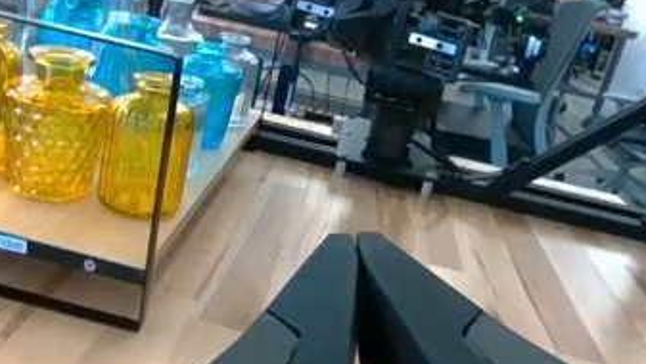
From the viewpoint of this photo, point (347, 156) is 30.0 inches away.
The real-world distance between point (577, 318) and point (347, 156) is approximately 12.8 inches.
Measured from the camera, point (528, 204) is 30.3 inches away.
